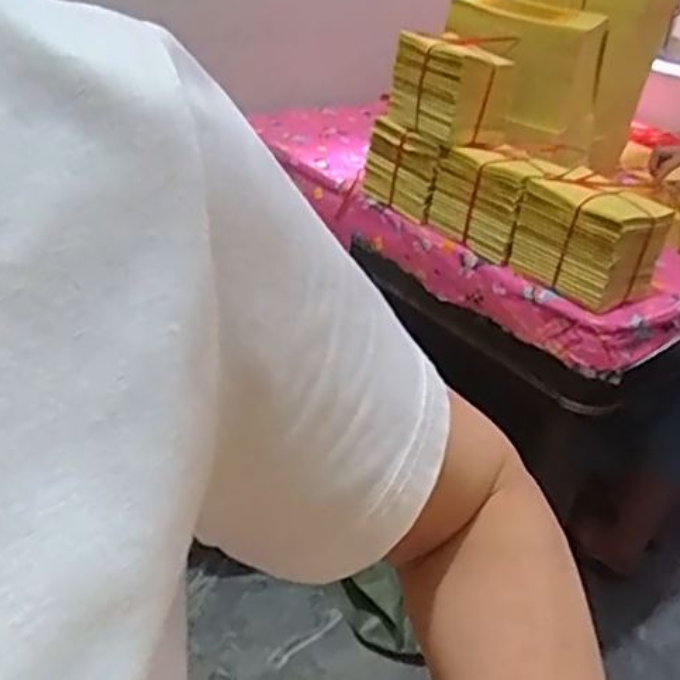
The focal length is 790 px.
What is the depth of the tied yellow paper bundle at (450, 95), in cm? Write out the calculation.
Edges: (391, 78), (511, 100)
True size ≈ 19.1 cm
Apparent size = sqrt((511 - 391)^2 + (100 - 78)^2) = 122 px
Depth = focal length * true size / apparent size = 790 * 19.1 / 122 = 123.7 cm
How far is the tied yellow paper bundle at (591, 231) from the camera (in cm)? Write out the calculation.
Edges: (518, 207), (655, 269)
True size ≈ 20.8 cm
Apparent size = sqrt((655 - 518)^2 + (269 - 207)^2) = 150 px
Depth = focal length * true size / apparent size = 790 * 20.8 / 150 = 109.5 cm
